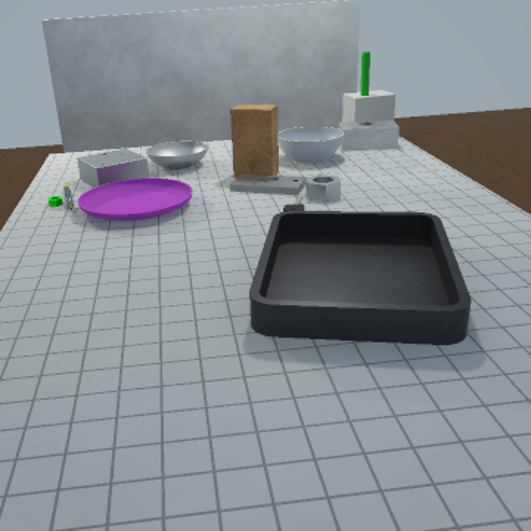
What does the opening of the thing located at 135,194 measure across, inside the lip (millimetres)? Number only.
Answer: 132
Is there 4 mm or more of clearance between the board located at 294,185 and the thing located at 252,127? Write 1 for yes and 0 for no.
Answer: 1
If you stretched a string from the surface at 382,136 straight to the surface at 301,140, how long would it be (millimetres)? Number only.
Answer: 119
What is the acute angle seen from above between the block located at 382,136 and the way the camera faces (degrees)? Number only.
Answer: 89
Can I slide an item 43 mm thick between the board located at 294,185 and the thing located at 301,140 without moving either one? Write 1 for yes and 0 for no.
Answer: 1
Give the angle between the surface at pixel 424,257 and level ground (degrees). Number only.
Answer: 0
